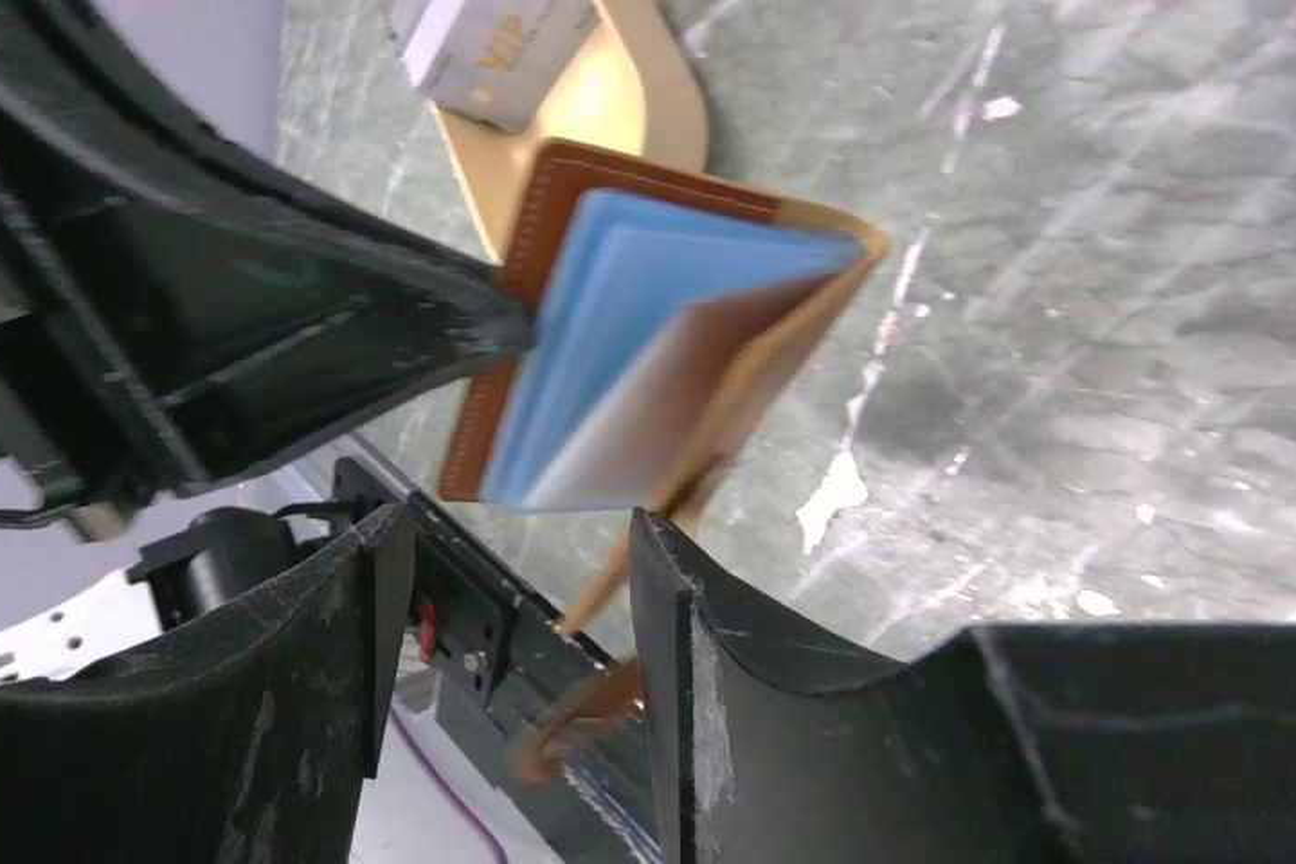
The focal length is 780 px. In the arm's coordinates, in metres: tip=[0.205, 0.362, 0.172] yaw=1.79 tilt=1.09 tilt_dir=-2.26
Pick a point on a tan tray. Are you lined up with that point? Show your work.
Tan tray: at (612, 112)
Where the gripper would land if lowered vertically: (913, 456)
Error right in the picture ~ -0.127 m
Error up in the picture ~ 0.135 m
Picture right, in the arm's axes = (cos(yaw), sin(yaw)) = (cos(1.79), sin(1.79)) = (-0.217, 0.976)
Picture up, in the arm's axes = (-sin(yaw), cos(yaw)) = (-0.976, -0.217)
Move = error right * picture right + error up * picture up = -0.127 * (-0.217, 0.976) + 0.135 * (-0.976, -0.217) = (-0.104, -0.153) m
Target = tip + move = (0.205, 0.362) + (-0.104, -0.153) = (0.101, 0.209) m
Length of the move = sqrt((-0.104)**2 + (-0.153)**2) = 0.185 m
Lined up (within 0.02 m)? 0.185 >= 0.02, so no
